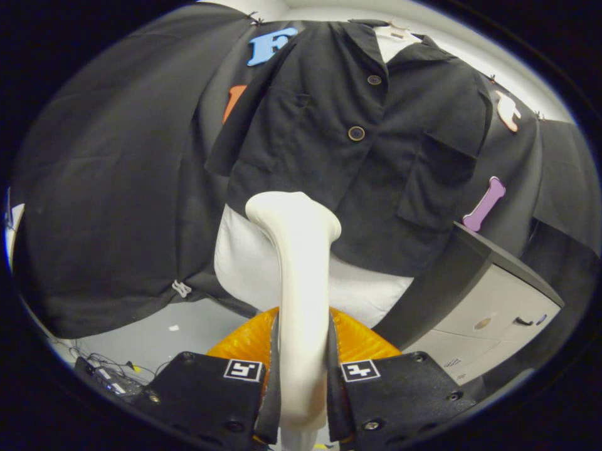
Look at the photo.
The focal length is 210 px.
- camera proximity the black short-sleeved shirt located at <352, 150> vs the white mannequin torso located at <251, 263>: The black short-sleeved shirt
- measured distance the black short-sleeved shirt located at <352, 150> to point <246, 295>: 312 mm
- greater camera distance (point <219, 257>, the white garment steamer located at <302, 282>): Point <219, 257>
- proximity winner point <344, 345> vs point <246, 295>: Point <344, 345>
- point <211, 260> z-depth: 1257 mm
- depth at point <174, 182>: 856 mm
